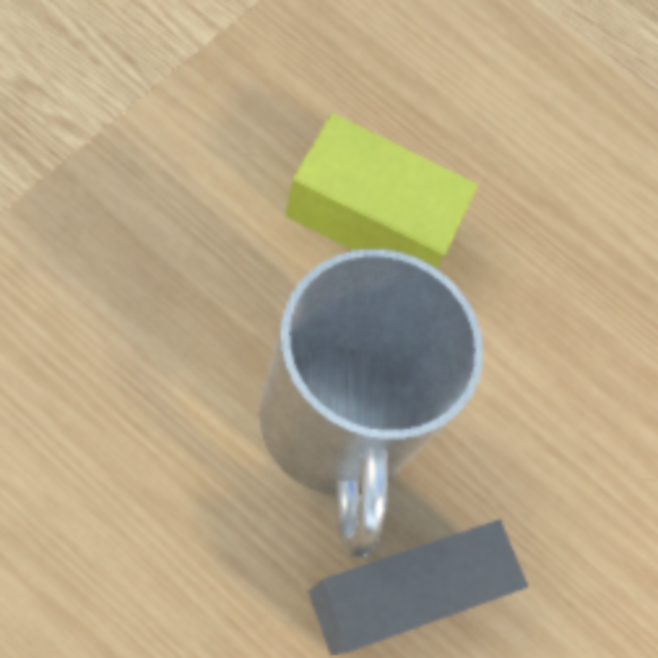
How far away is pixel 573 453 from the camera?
376 mm

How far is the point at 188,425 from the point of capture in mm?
345

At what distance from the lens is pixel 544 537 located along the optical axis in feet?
1.158

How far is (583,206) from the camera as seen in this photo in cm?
44.4

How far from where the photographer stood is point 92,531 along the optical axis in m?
0.314

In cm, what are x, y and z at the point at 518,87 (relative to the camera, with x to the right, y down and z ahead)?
(10.5, -13.0, 47.4)

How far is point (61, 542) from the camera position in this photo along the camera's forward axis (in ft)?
1.017

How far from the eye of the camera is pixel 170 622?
30.3 centimetres

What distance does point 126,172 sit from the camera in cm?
40.1
